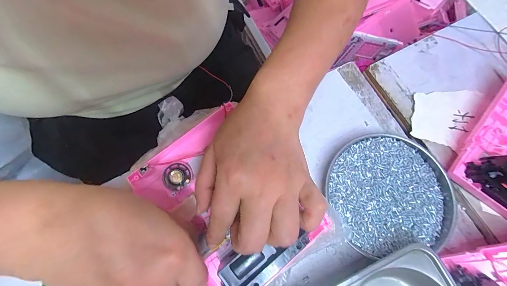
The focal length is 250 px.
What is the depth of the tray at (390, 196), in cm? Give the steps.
Opposite edges: (325, 196), (454, 196)
True size ≈ 14.5 cm
Size in the image = 454 − 325 = 129 px
Distance = focal length × true size ÷ size in the image = 250 × 14.5 ÷ 129 = 28.1 cm
